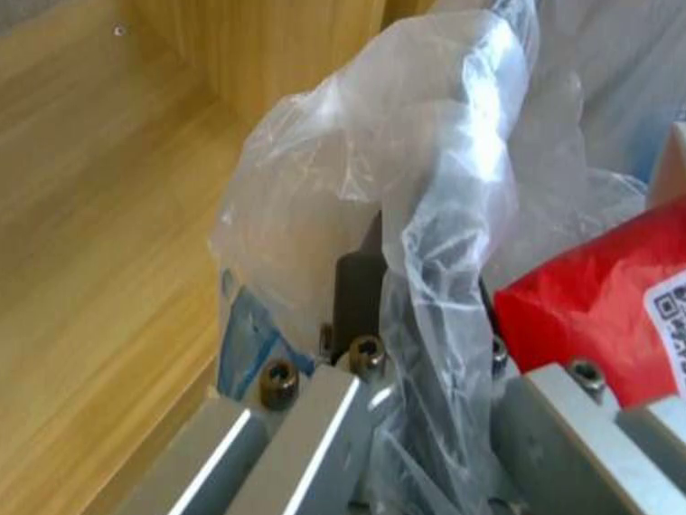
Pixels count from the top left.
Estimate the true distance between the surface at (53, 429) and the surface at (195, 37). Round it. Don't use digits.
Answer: Thirty-two centimetres.
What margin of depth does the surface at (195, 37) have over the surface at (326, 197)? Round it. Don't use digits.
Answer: Thirty-four centimetres.
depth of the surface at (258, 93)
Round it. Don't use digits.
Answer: Forty-six centimetres.
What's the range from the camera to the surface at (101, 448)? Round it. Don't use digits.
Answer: Thirty-five centimetres.
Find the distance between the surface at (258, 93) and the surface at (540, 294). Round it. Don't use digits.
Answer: Thirty-seven centimetres.
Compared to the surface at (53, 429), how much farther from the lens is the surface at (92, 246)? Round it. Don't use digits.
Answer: Seven centimetres.
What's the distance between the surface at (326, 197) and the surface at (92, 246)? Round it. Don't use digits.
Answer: Thirty-six centimetres.
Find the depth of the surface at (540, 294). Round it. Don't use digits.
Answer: Fifteen centimetres.
